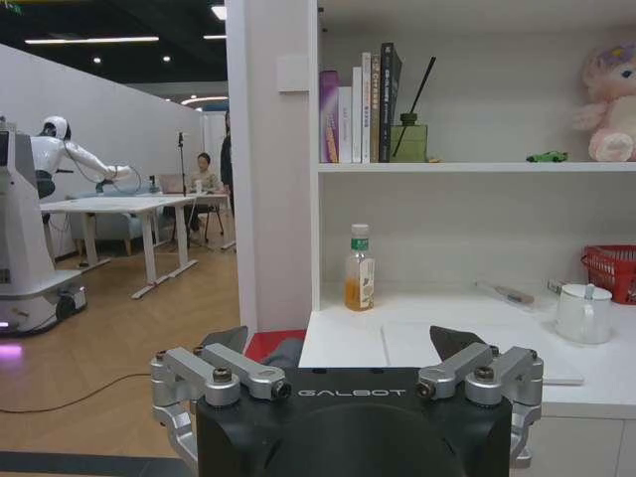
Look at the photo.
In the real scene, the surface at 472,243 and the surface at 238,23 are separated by 87 centimetres, point to point.
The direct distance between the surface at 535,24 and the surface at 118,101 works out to 530 centimetres.
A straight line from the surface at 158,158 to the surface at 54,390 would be 445 centimetres long.
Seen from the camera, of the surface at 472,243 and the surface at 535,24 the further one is the surface at 472,243.
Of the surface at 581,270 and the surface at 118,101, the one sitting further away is the surface at 118,101.
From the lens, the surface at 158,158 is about 576 centimetres away.
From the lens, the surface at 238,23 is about 103 centimetres away.
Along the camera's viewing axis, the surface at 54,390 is 192 centimetres out.
